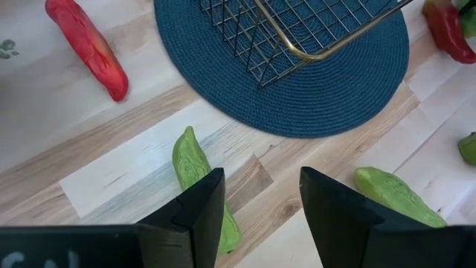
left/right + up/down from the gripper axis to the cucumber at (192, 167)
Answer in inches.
Aligning the claw with the cucumber at (192, 167) in the gripper frame takes 2.2 inches to the left and 2.1 inches down.
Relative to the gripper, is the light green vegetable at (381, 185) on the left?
no
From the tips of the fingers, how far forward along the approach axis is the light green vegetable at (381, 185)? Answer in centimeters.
The light green vegetable at (381, 185) is 14.0 centimeters ahead.
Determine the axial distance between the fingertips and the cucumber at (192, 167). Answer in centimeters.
That'd be 11.2 centimeters.
